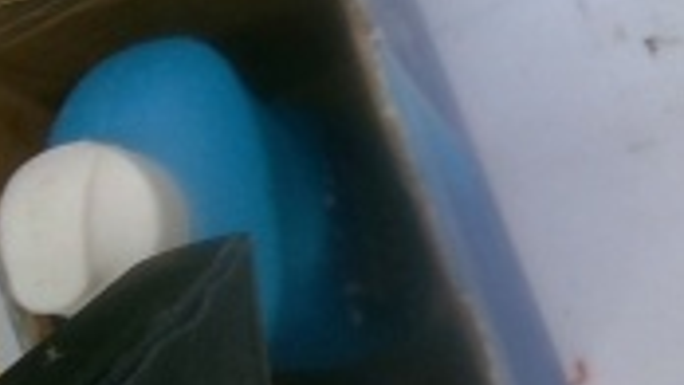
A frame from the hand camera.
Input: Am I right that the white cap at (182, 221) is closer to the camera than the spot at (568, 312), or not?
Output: Yes
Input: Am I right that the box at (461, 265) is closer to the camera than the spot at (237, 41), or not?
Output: Yes
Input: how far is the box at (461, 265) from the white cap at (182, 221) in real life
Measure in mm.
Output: I'd say 57 mm.
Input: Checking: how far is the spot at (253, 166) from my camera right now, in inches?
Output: Maybe 7.9 in.
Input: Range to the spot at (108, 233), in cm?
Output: That's 16.5 cm.
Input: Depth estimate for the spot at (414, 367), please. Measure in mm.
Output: The camera is 328 mm from the spot at (414, 367).
